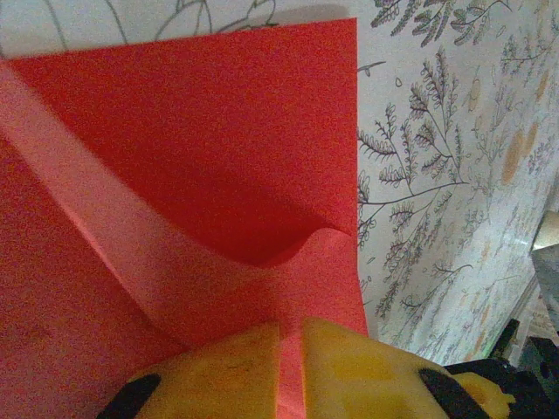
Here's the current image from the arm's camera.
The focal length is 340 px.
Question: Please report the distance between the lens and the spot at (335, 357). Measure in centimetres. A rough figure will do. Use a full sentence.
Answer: Seen from the camera, the spot at (335, 357) lies at a depth of 7 cm.

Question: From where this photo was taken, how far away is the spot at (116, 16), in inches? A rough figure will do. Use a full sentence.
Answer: Relative to the camera, the spot at (116, 16) sits at a depth of 2 in.

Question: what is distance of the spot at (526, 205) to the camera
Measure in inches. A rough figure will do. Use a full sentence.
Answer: The distance from the camera to the spot at (526, 205) is 12 in.

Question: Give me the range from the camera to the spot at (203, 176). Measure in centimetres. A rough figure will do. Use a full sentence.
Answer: From where the picture was taken, the spot at (203, 176) is about 6 cm away.

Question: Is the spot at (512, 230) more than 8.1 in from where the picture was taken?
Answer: yes

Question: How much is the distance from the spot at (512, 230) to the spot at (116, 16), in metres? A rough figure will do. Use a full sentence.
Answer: The vector from the spot at (512, 230) to the spot at (116, 16) has a length of 0.34 m.

